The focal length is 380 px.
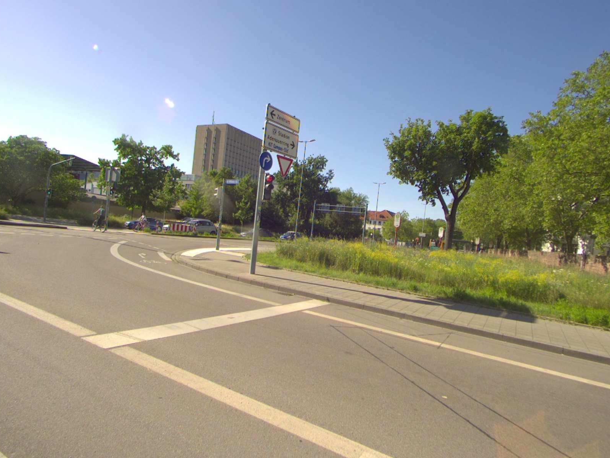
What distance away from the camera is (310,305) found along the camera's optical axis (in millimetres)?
8752

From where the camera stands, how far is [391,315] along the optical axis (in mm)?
8807

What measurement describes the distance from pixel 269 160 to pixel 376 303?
5592 millimetres

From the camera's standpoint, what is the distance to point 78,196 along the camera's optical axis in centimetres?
4721

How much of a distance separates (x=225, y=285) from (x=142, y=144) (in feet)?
156

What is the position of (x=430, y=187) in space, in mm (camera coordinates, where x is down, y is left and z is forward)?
(-2605, -8139, 24720)

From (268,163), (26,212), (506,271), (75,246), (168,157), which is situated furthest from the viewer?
(168,157)

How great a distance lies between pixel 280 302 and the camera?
870 cm

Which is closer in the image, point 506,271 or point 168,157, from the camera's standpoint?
point 506,271

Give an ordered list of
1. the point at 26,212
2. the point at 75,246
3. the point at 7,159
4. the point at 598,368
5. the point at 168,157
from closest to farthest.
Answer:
1. the point at 598,368
2. the point at 75,246
3. the point at 7,159
4. the point at 26,212
5. the point at 168,157

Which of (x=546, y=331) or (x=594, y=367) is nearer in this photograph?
(x=594, y=367)

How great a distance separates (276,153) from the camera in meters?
14.1

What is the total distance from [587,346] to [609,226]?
1120 inches

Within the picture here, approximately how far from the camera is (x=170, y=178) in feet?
175

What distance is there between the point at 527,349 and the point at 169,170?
178 feet

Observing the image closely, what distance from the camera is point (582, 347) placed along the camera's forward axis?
7.37m

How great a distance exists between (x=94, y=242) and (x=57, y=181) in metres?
29.1

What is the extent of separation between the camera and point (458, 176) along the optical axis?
25909mm

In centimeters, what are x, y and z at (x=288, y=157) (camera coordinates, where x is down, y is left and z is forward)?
(-233, 55, 1275)

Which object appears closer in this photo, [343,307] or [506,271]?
[343,307]

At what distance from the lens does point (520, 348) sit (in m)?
7.22

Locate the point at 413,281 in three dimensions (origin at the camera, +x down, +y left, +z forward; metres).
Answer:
(1.78, -3.78, 13.14)

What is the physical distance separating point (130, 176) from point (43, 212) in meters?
11.7
